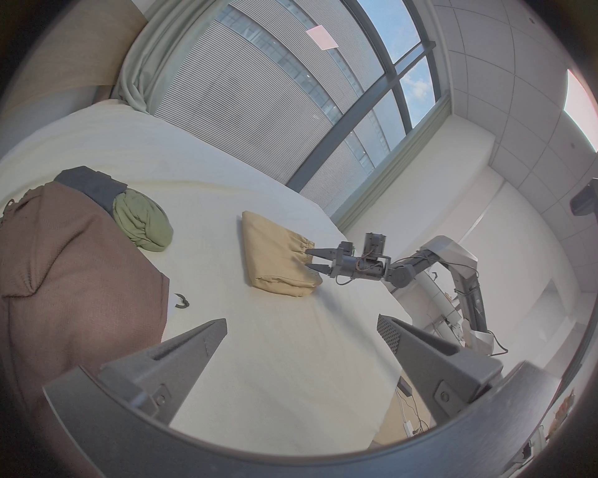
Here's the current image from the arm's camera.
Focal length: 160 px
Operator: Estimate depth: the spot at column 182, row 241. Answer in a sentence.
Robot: The depth at the spot at column 182, row 241 is 0.27 m.
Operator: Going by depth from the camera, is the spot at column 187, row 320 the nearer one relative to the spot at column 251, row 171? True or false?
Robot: true
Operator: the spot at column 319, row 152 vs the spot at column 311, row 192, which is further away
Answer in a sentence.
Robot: In this photo, of the spot at column 319, row 152 and the spot at column 311, row 192, the more distant one is the spot at column 311, row 192.
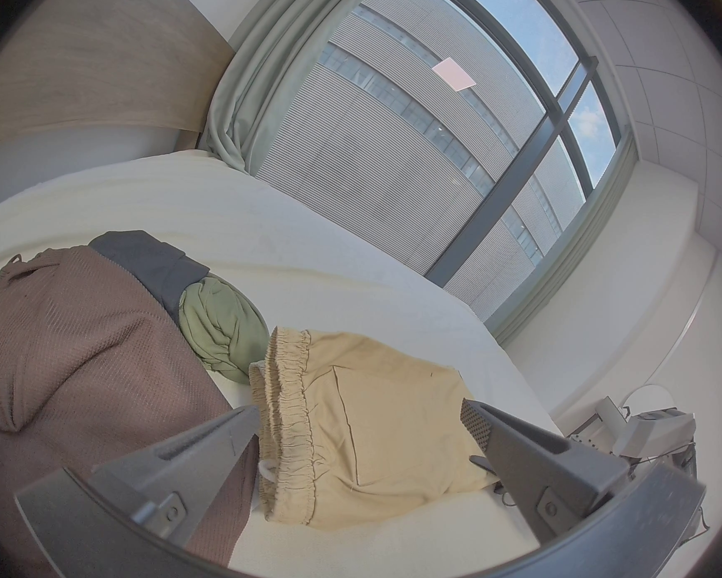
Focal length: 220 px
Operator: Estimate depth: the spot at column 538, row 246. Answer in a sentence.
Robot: The depth at the spot at column 538, row 246 is 1.49 m.
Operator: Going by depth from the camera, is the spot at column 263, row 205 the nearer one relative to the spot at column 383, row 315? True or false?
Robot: false
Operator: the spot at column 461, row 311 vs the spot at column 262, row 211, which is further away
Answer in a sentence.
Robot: In this photo, of the spot at column 461, row 311 and the spot at column 262, row 211, the more distant one is the spot at column 461, row 311.
